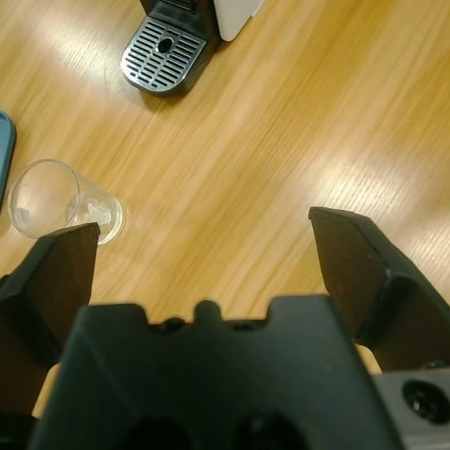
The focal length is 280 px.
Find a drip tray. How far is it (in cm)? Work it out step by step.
Position in the image: (160, 55)
Opposite edges: (143, 90), (175, 27)
Size in pixels = √((175 − 143)² + (90 − 27)²) = 71 px
Actual size ≈ 7.8 cm
Distance = focal length × actual size / size in pixels = 280 × 7.8 / 71 = 30.8 cm
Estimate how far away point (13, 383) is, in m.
0.072
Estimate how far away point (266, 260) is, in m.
0.281
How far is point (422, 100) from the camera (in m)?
0.267
